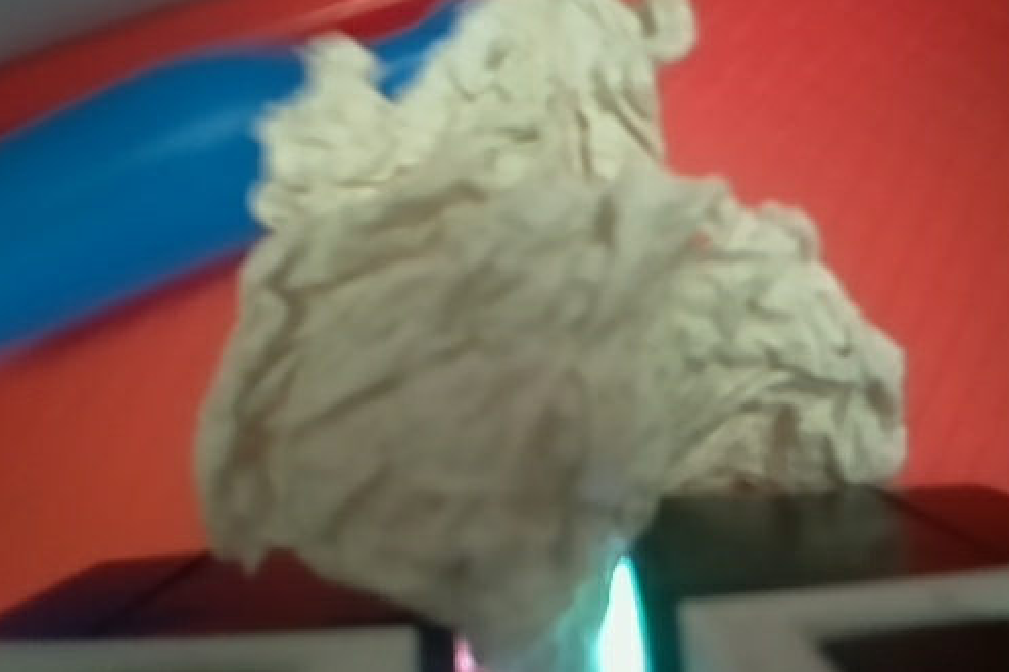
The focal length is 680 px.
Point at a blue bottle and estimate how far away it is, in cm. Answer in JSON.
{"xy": [92, 215], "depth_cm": 10.8}
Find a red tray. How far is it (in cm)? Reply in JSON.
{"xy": [991, 123], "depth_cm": 13.4}
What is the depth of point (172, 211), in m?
0.110
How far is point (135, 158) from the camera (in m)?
0.108
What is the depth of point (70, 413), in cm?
12.6
